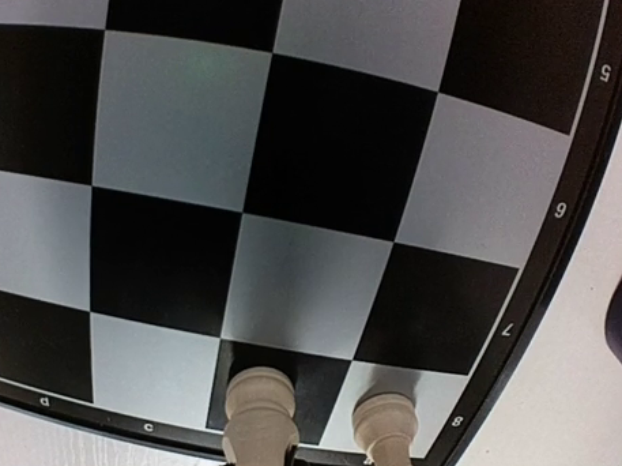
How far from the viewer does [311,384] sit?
111 mm

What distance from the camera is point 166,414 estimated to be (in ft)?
0.374

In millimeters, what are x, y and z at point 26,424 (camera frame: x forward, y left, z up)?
(137, 101, -69)

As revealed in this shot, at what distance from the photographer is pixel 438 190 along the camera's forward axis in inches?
3.62

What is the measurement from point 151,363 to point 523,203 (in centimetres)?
9.3

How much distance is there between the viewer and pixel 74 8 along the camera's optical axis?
7.3cm

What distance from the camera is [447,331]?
10.6 centimetres

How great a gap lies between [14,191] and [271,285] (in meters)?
0.060

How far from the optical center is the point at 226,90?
82mm

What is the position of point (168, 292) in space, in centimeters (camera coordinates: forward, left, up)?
(9.8, 3.1, -1.3)

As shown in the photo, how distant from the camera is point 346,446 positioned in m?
0.121

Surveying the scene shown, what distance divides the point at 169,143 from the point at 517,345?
0.311 feet

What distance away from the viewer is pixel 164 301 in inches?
3.91

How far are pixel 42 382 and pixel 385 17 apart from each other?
4.79 inches

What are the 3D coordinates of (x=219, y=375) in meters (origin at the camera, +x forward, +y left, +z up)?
(0.109, 0.022, -0.035)

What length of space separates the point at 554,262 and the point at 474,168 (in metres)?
0.032

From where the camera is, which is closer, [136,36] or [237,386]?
[136,36]

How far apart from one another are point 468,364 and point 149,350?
79 millimetres

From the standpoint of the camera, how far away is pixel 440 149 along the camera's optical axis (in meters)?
0.088

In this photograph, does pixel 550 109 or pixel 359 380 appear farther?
pixel 359 380

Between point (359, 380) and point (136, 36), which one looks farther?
point (359, 380)
